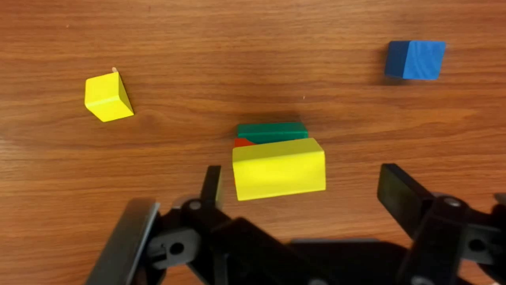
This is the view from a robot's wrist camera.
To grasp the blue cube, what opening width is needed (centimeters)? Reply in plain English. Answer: Somewhere near 3.0 cm.
